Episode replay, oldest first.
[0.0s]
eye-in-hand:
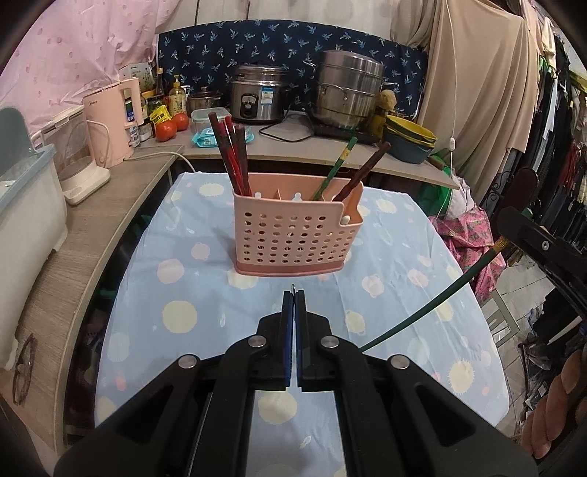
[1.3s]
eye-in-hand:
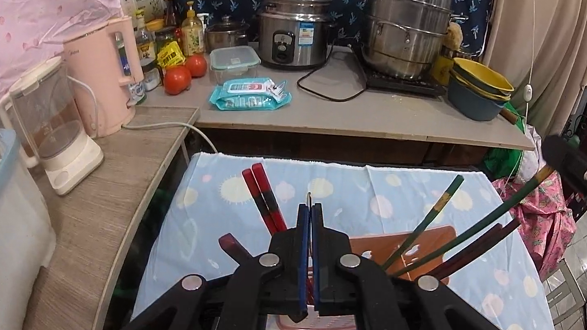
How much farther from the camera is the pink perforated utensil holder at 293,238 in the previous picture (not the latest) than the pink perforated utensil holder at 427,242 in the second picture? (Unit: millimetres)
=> 66 millimetres
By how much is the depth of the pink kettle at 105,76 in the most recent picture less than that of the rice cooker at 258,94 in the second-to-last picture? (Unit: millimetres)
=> 369 millimetres
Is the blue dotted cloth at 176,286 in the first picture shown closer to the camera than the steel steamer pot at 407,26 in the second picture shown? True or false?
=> True
